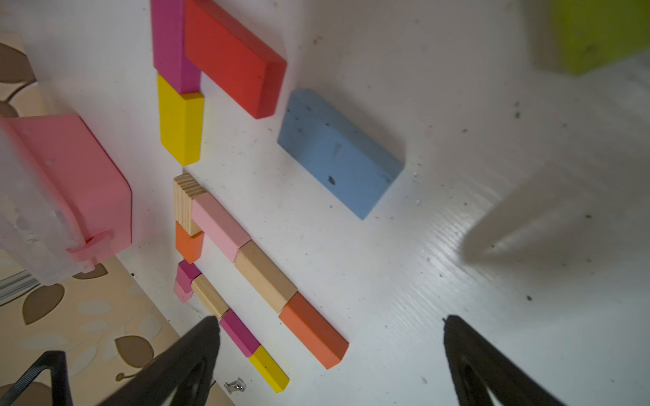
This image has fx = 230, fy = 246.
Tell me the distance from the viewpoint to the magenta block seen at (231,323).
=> ~29.9 cm
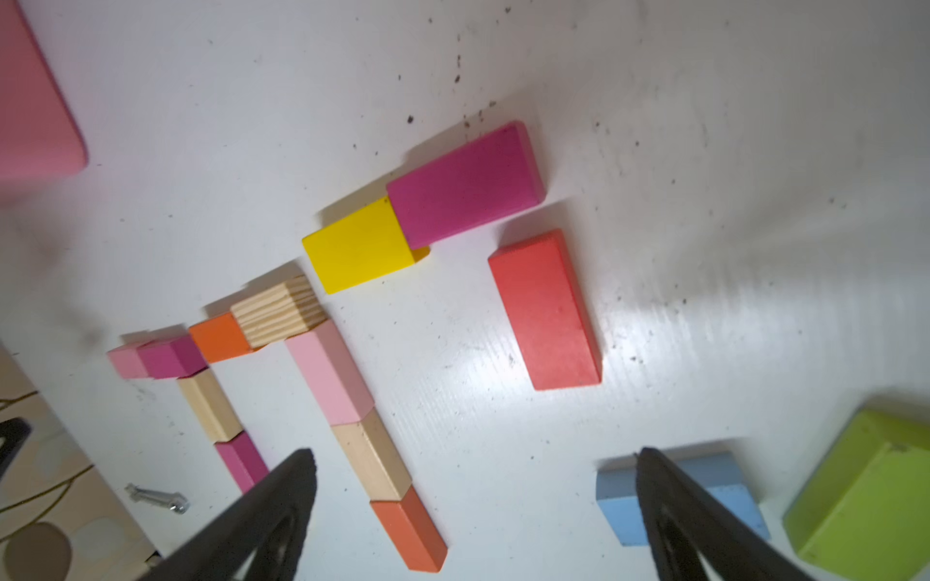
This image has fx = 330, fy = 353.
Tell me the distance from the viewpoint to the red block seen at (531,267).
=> ~12.7 cm
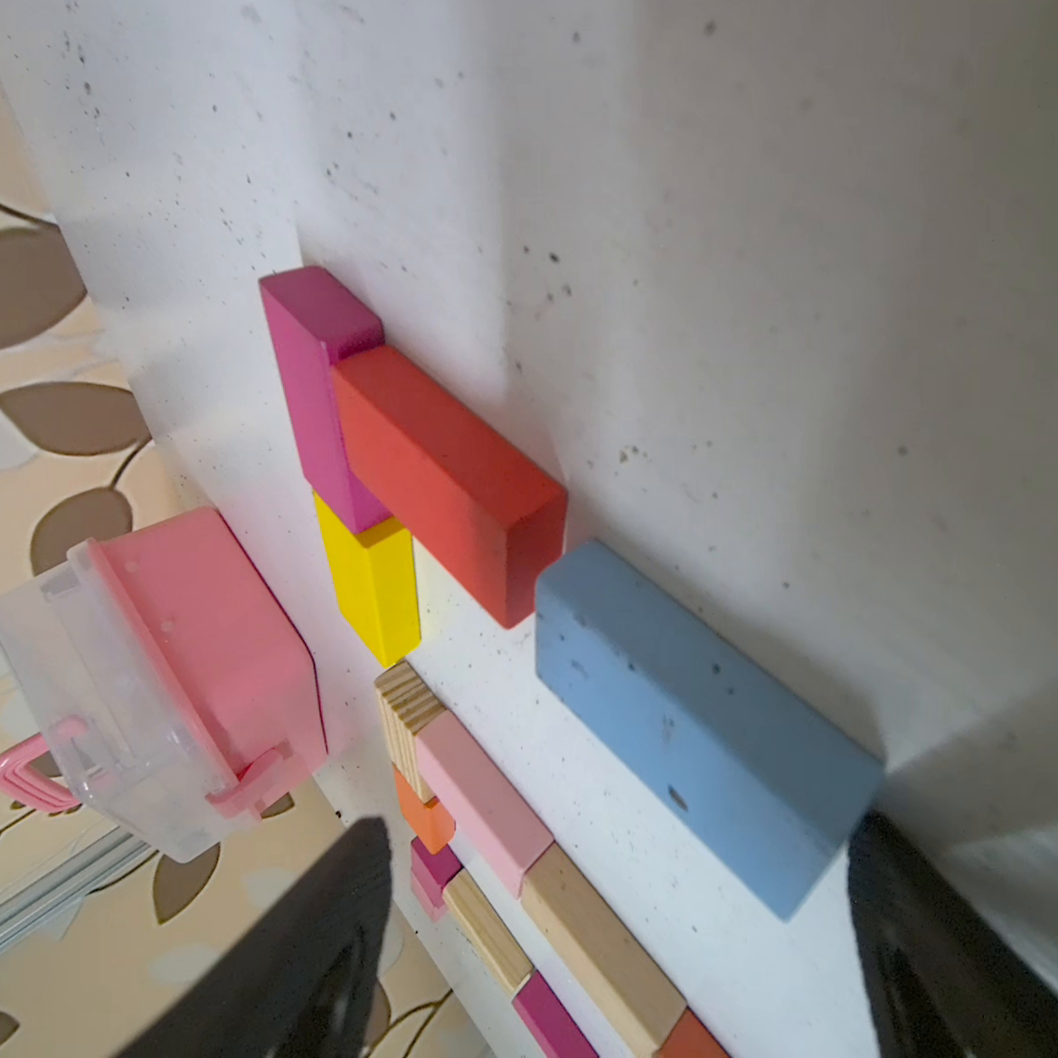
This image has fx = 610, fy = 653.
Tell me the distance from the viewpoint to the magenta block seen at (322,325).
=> ~13.5 cm
